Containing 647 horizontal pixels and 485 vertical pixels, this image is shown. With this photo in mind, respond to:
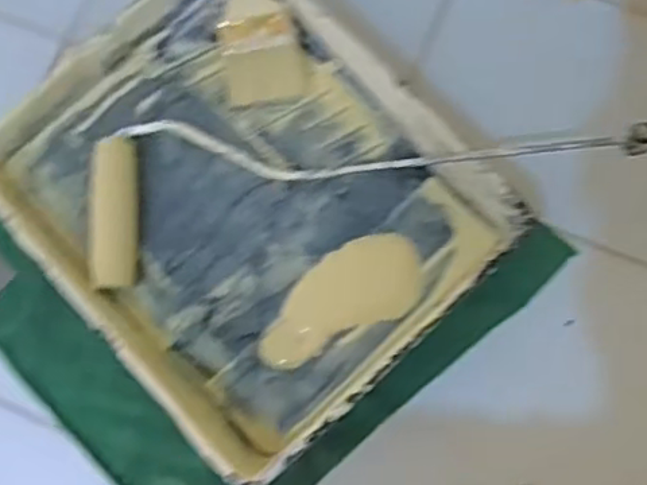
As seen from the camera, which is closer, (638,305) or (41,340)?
(638,305)

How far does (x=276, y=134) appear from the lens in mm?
611

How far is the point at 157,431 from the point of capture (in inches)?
23.22

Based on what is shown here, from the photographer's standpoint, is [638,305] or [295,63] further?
[295,63]

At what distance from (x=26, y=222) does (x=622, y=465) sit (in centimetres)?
47.8

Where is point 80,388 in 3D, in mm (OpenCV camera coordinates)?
(-192, 117, 613)

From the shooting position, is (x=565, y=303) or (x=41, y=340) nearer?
(x=565, y=303)

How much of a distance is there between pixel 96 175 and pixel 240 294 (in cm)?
13.8

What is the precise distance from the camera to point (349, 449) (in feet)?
1.88

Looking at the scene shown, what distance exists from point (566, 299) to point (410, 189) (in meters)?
0.15

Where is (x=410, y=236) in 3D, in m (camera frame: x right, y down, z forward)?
(0.070, -0.005, 0.598)

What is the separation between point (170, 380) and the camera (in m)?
0.58

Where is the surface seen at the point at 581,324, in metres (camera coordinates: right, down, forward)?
(0.198, 0.063, 0.560)

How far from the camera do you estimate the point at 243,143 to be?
1.998ft

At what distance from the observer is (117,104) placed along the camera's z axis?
24.70 inches

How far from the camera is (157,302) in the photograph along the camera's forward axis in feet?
1.94

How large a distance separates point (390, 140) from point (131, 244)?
213 millimetres

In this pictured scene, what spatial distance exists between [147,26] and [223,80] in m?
0.07

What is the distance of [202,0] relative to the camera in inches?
24.73

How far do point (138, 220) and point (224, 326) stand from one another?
10.5cm

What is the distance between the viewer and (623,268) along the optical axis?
557 millimetres
